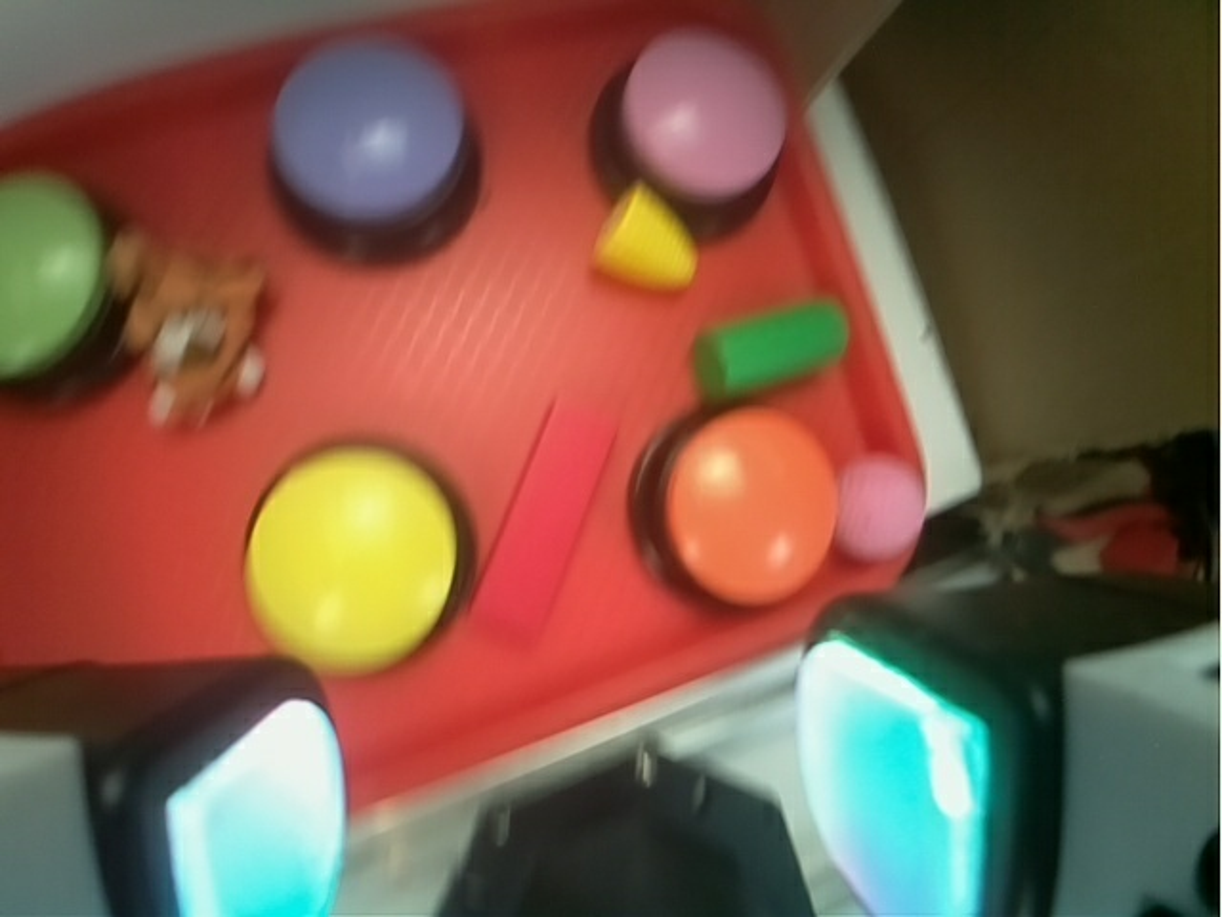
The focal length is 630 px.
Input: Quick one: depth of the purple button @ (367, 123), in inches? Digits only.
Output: 9.0
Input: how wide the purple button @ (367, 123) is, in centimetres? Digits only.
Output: 7.0
